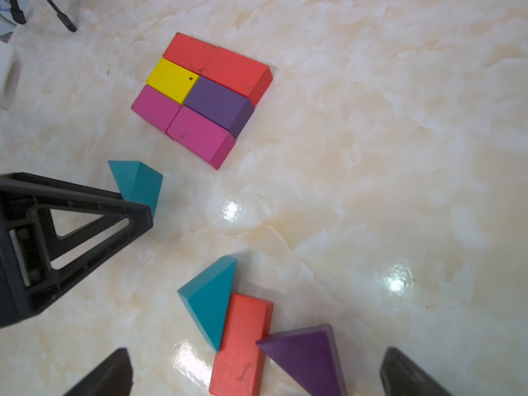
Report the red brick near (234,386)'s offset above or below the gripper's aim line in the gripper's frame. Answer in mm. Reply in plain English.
The TCP, moving up or down in the end effector's frame to center on the red brick near (234,386), needs to go 69 millimeters down.
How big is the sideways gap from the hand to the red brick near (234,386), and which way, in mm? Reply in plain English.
The side offset from the fingertips to the red brick near (234,386) works out to 14 millimeters left.
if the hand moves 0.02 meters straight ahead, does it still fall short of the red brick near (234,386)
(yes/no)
yes
